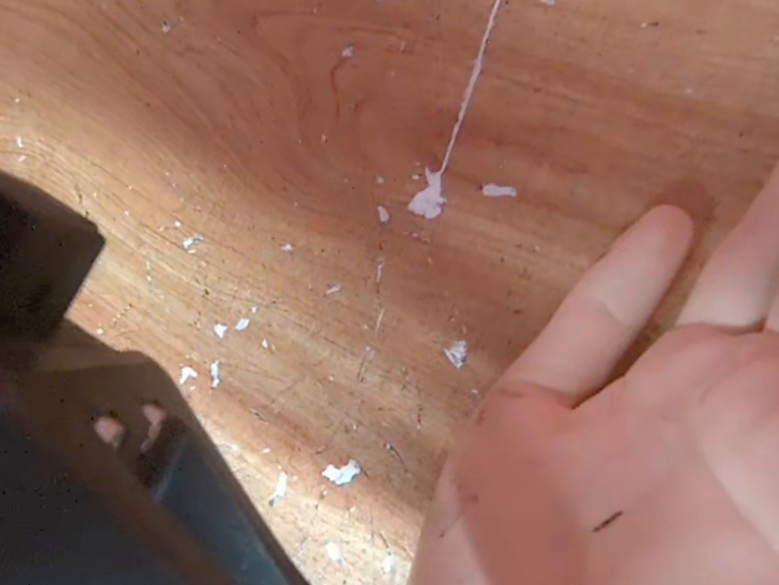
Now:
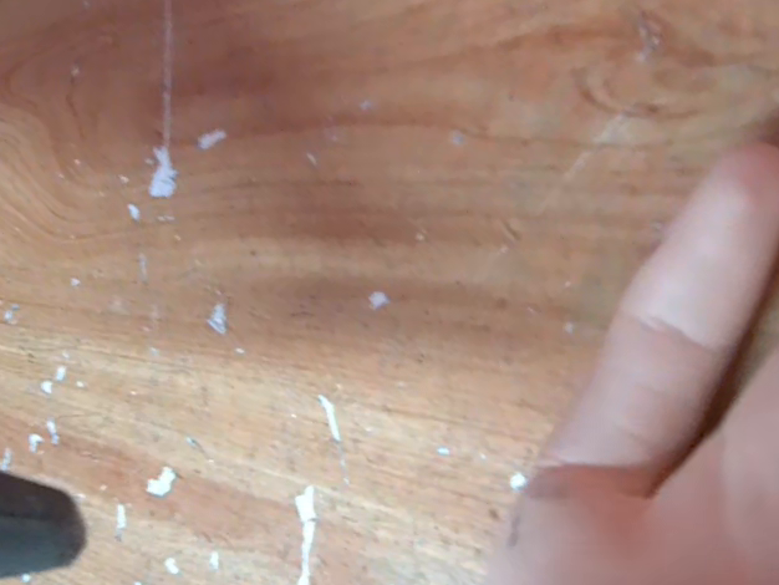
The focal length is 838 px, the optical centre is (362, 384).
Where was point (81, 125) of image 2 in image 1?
[341, 105]
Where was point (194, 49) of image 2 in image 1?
[502, 101]
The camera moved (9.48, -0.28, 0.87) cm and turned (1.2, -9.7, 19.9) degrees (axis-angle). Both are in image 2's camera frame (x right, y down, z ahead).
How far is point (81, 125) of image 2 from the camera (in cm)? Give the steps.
Match in image 1: (341, 105)
Lens distortion: small, but non-square pixels can throw off triangulation
Depth by eye ≈ 25.2 cm
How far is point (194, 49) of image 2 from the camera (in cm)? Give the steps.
Match in image 1: (502, 101)
Lens distortion: small, but non-square pixels can throw off triangulation
Depth by eye ≈ 22.0 cm
